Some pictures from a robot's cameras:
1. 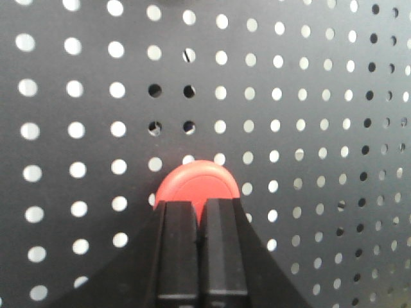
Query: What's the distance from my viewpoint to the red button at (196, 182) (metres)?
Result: 0.131 meters
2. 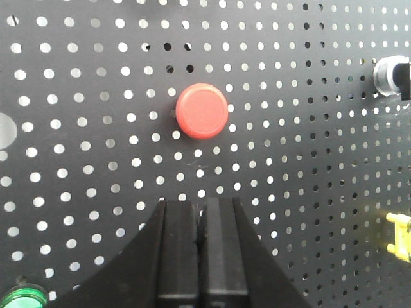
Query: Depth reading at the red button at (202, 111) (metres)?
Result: 0.225 meters
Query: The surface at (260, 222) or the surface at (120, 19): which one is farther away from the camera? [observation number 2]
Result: the surface at (260, 222)
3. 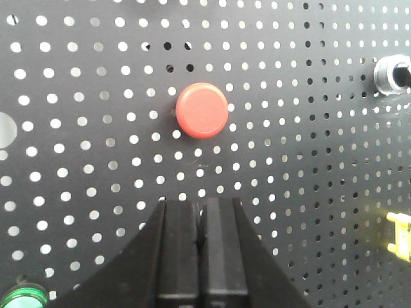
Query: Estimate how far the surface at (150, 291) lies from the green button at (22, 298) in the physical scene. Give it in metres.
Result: 0.183 meters
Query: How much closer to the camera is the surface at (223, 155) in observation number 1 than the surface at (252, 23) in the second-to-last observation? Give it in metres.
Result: 0.099 meters
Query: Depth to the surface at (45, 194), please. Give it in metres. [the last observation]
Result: 0.209 meters
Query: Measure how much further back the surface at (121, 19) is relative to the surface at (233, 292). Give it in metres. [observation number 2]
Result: 0.149 meters
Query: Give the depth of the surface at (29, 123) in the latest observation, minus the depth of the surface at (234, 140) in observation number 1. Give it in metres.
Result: 0.044 meters
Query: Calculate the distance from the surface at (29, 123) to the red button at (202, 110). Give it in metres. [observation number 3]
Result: 0.113 meters
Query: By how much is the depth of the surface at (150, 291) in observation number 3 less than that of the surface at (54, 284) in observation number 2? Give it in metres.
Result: 0.149 meters
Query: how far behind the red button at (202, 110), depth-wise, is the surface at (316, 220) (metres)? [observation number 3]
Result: 0.079 meters
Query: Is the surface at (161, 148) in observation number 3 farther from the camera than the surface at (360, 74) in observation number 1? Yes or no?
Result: yes
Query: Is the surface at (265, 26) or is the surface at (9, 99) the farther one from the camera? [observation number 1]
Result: the surface at (265, 26)
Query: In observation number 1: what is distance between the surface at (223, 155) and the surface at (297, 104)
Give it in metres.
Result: 0.050 meters
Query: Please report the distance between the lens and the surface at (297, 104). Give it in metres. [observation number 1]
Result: 0.170 meters
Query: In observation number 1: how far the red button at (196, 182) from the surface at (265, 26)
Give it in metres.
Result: 0.085 meters
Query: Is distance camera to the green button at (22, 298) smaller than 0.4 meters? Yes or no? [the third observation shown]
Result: yes
